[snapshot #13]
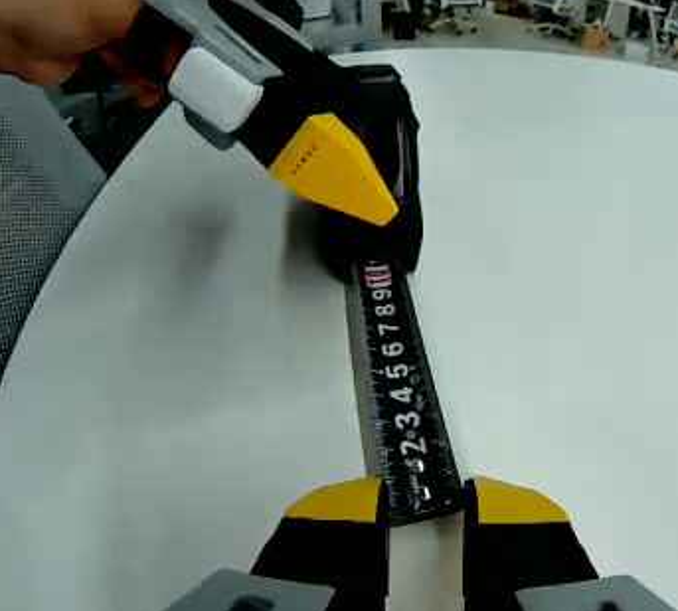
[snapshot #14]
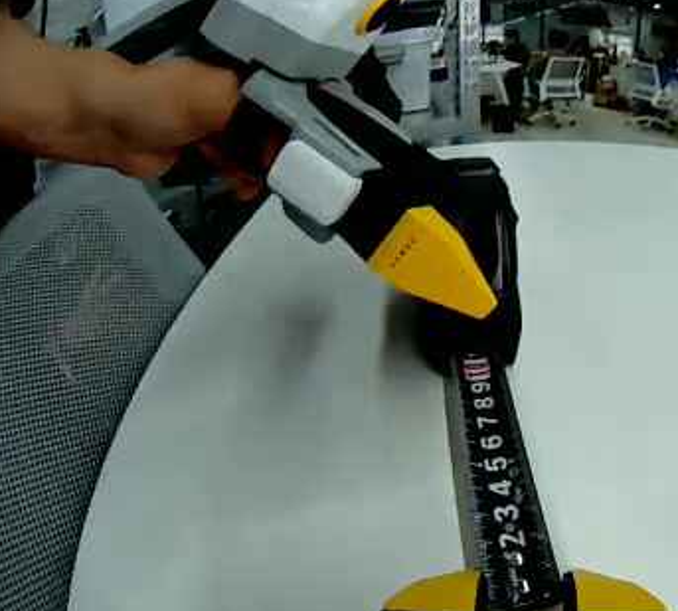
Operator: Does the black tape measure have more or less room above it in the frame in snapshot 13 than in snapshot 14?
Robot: less
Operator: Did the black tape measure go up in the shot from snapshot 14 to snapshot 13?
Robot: yes
